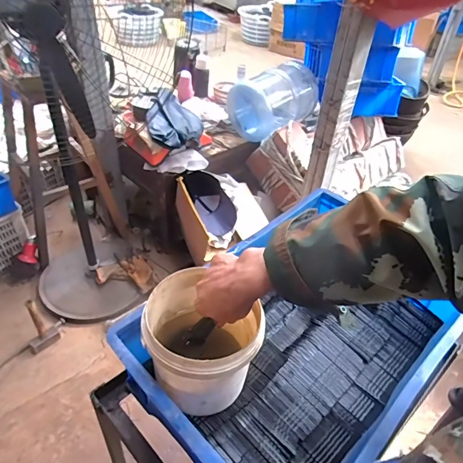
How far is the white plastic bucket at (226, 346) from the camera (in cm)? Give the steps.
Endpoints: (203, 266), (203, 416)
True span: about 21.1 cm
Apparent span = 416 - 266 = 150 px
Focal length: about 380 px
Depth = focal length * true span / apparent span = 380 * 21.1 / 150 = 53.5 cm
